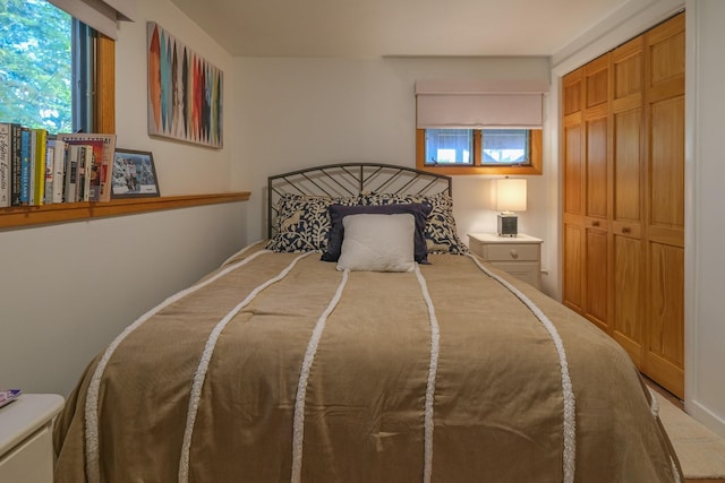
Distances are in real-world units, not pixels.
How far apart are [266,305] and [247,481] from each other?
581 millimetres

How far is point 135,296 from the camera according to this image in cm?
231

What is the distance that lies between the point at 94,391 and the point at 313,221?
2000 millimetres

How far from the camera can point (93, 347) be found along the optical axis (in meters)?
2.00

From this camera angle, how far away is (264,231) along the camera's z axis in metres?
4.12

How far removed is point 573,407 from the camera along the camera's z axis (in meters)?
1.34

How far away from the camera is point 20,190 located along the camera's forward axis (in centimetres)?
150

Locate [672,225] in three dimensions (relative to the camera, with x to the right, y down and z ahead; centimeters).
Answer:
(156, -8, 256)

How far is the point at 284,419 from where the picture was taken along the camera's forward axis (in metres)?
1.36

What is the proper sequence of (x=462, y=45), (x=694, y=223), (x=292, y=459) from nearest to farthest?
(x=292, y=459) < (x=694, y=223) < (x=462, y=45)

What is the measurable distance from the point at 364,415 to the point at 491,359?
38 cm

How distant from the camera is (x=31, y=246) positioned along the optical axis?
1625mm

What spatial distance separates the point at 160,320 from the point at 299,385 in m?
0.53

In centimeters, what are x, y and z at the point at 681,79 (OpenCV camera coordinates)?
(153, -78, 244)

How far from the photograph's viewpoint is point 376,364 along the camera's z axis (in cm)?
140

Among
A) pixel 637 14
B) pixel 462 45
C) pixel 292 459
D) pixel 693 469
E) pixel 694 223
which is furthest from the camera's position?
pixel 462 45

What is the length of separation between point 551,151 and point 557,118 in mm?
258

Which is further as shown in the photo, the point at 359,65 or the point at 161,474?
the point at 359,65

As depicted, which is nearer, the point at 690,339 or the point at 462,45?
the point at 690,339

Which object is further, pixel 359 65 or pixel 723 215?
pixel 359 65

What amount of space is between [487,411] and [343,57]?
324 centimetres

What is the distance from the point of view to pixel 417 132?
401 centimetres

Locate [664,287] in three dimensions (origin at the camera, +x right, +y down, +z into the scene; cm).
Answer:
(156, 24, 263)
